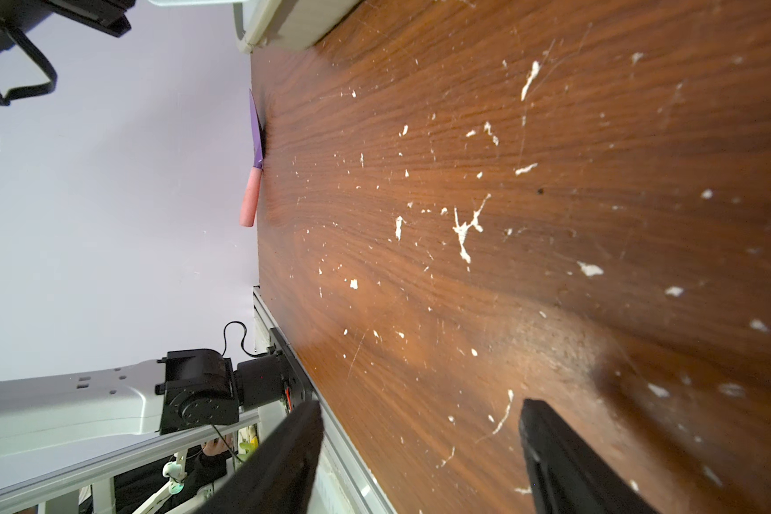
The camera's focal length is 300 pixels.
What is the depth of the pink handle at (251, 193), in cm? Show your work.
Actual span ≈ 10.1 cm
Edges: (245, 226), (256, 168)
Span in pixels = √((256 − 245)² + (226 − 168)²) = 59 px
Distance = focal length × actual span / span in pixels = 300 × 10.1 / 59 = 51.4 cm
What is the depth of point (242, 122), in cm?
62.6
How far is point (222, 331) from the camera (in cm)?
69.0
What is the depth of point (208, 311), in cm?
66.7
